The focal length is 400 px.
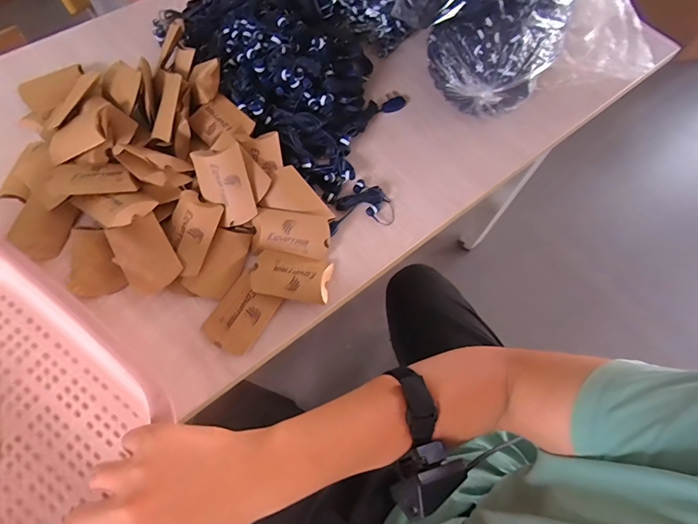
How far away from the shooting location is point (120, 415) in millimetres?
397

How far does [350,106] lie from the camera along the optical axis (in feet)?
1.759

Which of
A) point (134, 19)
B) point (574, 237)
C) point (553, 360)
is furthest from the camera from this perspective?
point (574, 237)

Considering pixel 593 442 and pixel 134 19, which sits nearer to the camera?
pixel 593 442

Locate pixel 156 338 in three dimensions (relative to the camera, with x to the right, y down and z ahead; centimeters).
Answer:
(-20.4, 8.1, 43.0)

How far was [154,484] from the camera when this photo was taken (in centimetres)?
26.8

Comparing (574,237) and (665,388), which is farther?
(574,237)

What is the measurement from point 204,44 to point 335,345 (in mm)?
858

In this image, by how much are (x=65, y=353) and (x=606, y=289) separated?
4.768 ft

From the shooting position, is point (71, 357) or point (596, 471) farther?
point (71, 357)

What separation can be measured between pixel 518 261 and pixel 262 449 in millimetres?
1230

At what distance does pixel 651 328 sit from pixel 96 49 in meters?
1.651

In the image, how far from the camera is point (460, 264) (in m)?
1.334

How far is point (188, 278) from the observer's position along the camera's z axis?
1.457 ft

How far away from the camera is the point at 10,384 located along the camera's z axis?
0.401m

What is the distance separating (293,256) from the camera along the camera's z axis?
1.551 ft

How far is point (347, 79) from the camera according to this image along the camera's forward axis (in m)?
0.526

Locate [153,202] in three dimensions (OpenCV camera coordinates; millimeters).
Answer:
(-208, -63, 430)

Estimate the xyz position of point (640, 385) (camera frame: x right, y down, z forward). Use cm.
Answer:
(21.4, 9.0, 29.5)

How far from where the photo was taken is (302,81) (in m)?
0.486

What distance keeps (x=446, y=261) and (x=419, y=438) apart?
3.399 feet

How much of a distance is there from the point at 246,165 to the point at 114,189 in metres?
0.143

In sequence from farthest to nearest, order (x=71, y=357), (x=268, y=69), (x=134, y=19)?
(x=134, y=19) → (x=268, y=69) → (x=71, y=357)
